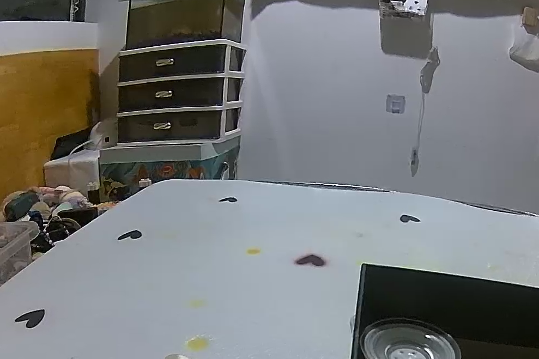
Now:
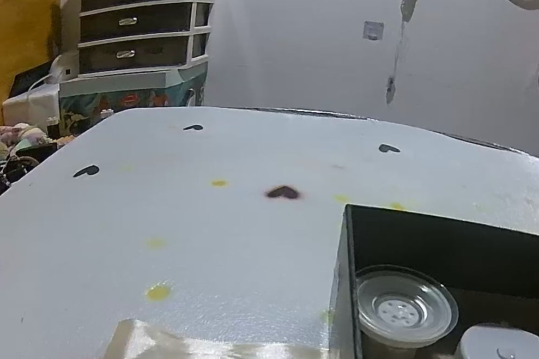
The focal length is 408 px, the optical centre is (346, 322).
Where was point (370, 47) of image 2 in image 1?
[393, 120]
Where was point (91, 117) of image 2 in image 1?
[130, 186]
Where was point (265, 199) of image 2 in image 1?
[294, 266]
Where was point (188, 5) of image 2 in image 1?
[220, 80]
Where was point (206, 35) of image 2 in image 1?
[238, 110]
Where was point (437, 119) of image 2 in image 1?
[460, 188]
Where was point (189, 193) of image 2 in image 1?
[225, 259]
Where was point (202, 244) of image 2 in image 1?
[237, 303]
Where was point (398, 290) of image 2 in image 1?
[409, 339]
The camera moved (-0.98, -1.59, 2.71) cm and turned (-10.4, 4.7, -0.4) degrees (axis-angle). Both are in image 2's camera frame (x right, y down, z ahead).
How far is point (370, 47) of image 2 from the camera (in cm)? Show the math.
In image 1: (393, 120)
Lens distortion: too large to triangulate
Estimated depth ~ 96.0 cm
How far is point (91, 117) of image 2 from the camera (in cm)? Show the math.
In image 1: (130, 186)
Lens distortion: too large to triangulate
Estimated depth ~ 77.0 cm
